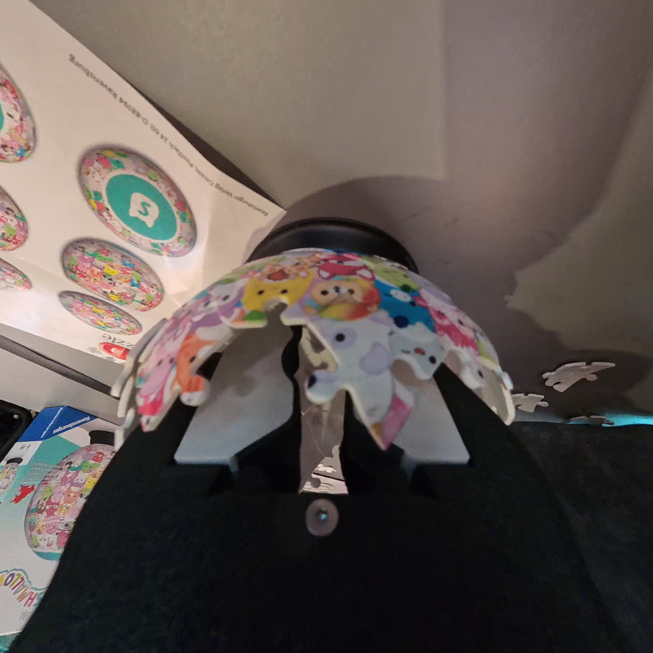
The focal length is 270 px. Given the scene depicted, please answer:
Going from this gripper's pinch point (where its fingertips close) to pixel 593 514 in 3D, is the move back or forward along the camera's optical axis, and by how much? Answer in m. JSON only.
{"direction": "forward", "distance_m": 0.041}

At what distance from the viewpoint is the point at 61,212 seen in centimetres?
11.8

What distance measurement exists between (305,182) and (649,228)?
0.134m

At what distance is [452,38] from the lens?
7.1cm

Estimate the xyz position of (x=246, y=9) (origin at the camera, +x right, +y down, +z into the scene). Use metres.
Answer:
(-0.020, -0.081, 0.070)

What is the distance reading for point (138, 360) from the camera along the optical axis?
0.078 meters

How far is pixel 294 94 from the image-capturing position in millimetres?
82

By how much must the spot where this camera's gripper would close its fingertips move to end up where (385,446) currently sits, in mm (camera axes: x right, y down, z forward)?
(13, 33, -89)

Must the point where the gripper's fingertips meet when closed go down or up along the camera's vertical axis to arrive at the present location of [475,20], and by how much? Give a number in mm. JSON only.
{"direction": "up", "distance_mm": 67}

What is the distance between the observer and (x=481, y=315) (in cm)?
15.2

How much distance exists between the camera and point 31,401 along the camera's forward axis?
0.320m

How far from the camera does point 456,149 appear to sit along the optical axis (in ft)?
0.297

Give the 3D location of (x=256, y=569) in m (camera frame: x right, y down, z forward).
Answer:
(-0.011, 0.038, 0.043)

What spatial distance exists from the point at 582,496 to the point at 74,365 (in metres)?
0.411

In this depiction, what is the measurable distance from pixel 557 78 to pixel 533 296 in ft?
0.301

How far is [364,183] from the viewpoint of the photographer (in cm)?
10.1

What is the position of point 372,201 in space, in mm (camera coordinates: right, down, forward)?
(18, -49, 106)

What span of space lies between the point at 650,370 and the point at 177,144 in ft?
0.961

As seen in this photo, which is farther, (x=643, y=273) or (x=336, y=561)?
(x=643, y=273)

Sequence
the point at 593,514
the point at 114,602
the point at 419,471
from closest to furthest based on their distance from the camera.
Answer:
the point at 114,602, the point at 419,471, the point at 593,514

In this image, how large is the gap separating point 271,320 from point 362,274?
0.179 feet

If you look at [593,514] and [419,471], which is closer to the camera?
[419,471]

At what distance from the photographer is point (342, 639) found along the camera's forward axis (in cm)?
3.7

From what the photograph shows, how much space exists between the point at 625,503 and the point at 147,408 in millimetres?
290

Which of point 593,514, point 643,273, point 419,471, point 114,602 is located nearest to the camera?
point 114,602

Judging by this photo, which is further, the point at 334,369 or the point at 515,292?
the point at 515,292

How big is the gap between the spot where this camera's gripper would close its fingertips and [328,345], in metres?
0.093
